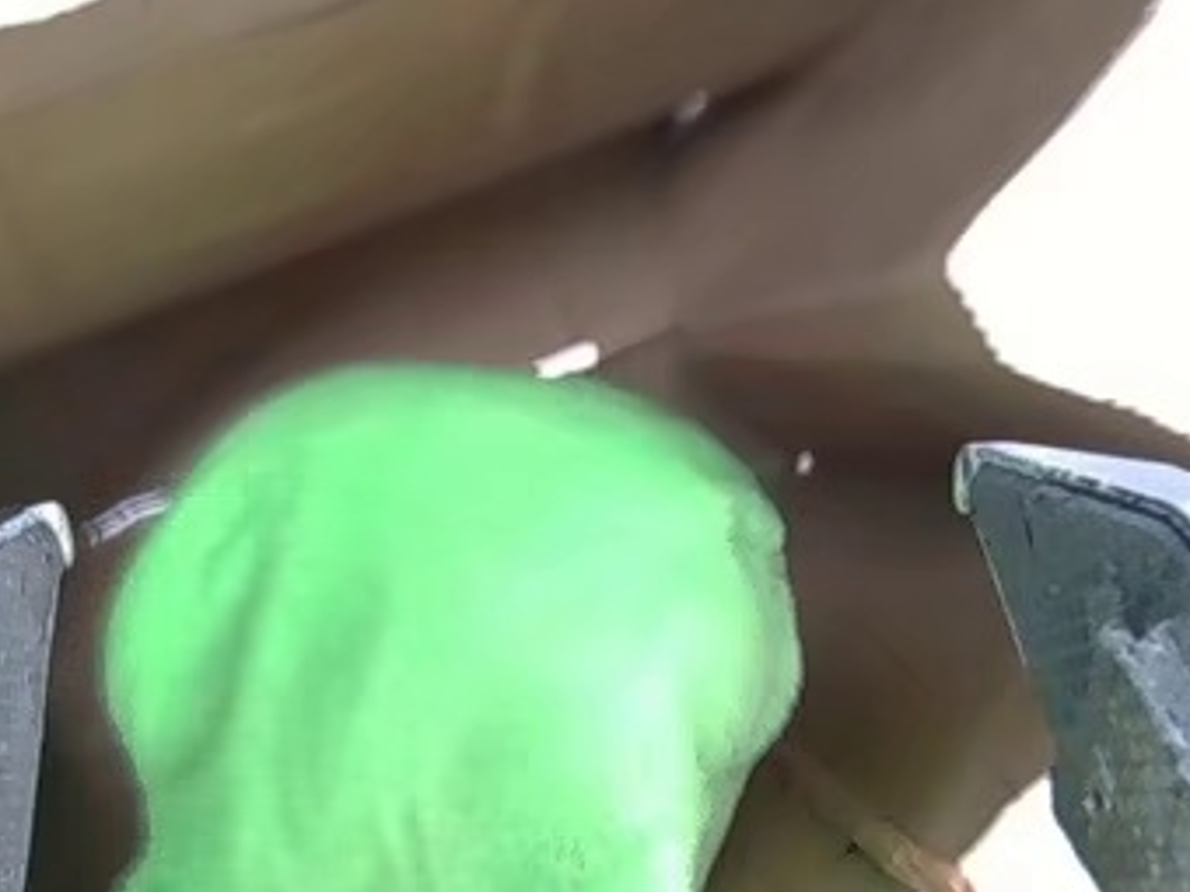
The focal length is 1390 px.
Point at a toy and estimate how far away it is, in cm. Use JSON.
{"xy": [453, 690], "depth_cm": 15.0}
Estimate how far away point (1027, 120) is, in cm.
17.2
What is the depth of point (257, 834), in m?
0.152
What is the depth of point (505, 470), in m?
0.169
